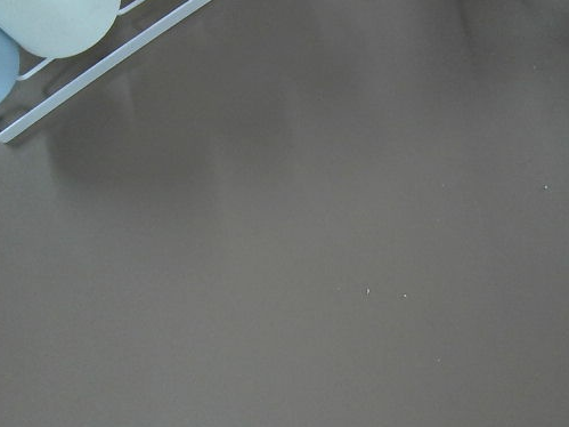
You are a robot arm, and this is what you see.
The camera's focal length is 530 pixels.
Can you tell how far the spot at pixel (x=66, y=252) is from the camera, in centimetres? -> 40.1 cm.
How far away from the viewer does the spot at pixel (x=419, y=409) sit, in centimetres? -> 37.0 cm.
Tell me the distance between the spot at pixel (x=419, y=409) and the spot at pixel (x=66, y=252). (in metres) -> 0.281 m.
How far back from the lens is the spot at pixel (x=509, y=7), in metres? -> 0.394 m.
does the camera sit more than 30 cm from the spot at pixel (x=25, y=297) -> Yes.
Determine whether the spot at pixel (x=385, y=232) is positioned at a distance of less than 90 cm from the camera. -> Yes.
